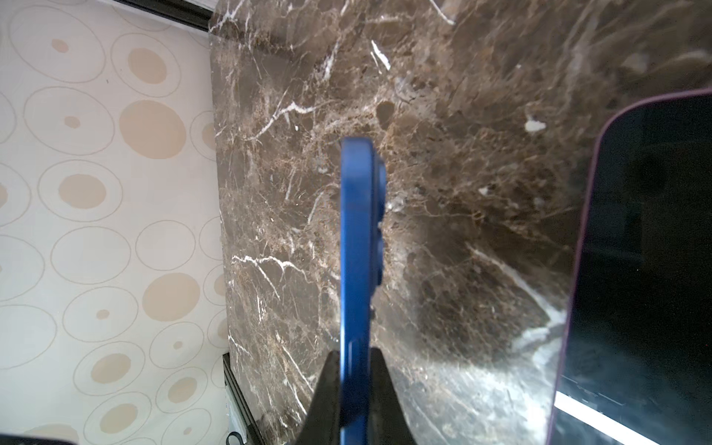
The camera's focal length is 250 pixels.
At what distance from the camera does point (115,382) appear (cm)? Roughly 51.4 cm from the viewpoint.
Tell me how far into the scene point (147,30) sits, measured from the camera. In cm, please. 47.5 cm from the camera.
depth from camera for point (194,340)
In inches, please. Somewhere near 23.5 in.
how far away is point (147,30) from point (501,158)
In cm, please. It's about 66.7 cm.
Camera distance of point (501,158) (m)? 0.113 m, roughly.
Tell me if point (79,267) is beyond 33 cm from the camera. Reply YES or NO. YES
